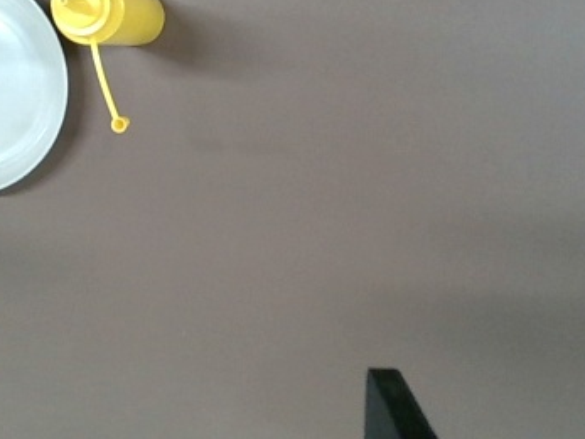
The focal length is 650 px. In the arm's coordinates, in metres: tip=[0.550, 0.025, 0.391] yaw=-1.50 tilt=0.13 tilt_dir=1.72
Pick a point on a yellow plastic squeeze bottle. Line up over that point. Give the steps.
Yellow plastic squeeze bottle: pixel (96, 7)
Where the gripper would land: (267, 156)
Gap right in the picture ≈ -0.098 m
Gap up in the picture ≈ 0.114 m
Picture right, in the arm's axes = (cos(yaw), sin(yaw)) = (cos(-1.50), sin(-1.50)) = (0.071, -0.997)
Picture up, in the arm's axes = (-sin(yaw), cos(yaw)) = (0.997, 0.071)
Move = gap right * picture right + gap up * picture up = -0.098 * (0.071, -0.997) + 0.114 * (0.997, 0.071) = (0.107, 0.106) m
New position = tip + move = (0.550, 0.025) + (0.107, 0.106) = (0.657, 0.131) m
Distance to move = sqrt(0.107^2 + 0.106^2) = 0.151 m
Lined up before the move (within 0.02 m)? 0.151 >= 0.02, so no
